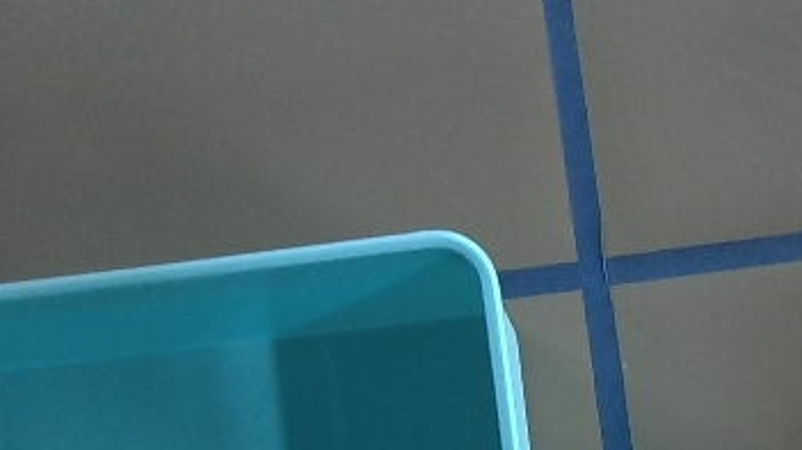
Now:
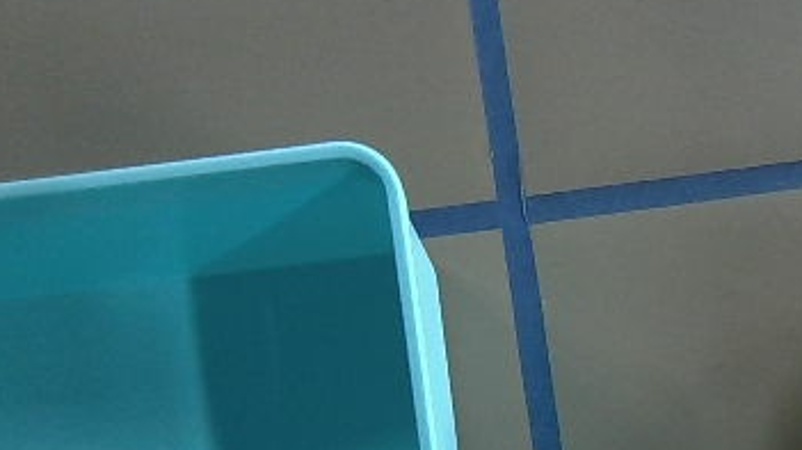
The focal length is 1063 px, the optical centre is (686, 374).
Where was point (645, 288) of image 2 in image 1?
[727, 351]
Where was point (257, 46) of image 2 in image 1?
[339, 106]
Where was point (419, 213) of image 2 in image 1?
[500, 274]
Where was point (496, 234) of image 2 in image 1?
[576, 295]
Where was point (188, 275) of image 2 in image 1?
[271, 337]
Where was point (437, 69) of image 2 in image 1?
[519, 129]
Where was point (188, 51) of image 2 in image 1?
[272, 111]
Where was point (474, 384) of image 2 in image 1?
[554, 448]
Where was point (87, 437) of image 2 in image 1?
out of view
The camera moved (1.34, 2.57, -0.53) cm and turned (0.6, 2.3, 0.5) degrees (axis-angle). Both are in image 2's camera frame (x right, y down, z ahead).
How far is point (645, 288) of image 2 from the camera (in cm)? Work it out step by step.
Same point in image 1: (727, 351)
Lens distortion: small
With the camera's turn undone = (727, 351) rotated by (-0.6, -2.3, -0.5) degrees = (684, 362)
Disparity in y = 362 - 288 = 74 px
Pixels from centre = 362 - 374 = -12 px
Depth = (focal length * move down - pixels from centre * move ahead) / disparity = (1063 * 2.57 - (-12) * (-0.53)) / 74 = (2731.91 - 6.36) / 74 = 2725.55 / 74 = 36.8 cm
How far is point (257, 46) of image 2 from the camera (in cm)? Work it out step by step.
Same point in image 1: (339, 106)
Lens distortion: small
With the camera's turn undone = (339, 106) rotated by (-0.6, -2.3, -0.5) degrees = (290, 117)
Disparity in y = 117 - 46 = 71 px
Pixels from centre = 117 - 374 = -257 px
Depth = (focal length * move down - pixels from centre * move ahead) / disparity = (1063 * 2.57 - (-257) * (-0.53)) / 71 = (2731.91 - 136.21) / 71 = 2595.7 / 71 = 36.6 cm
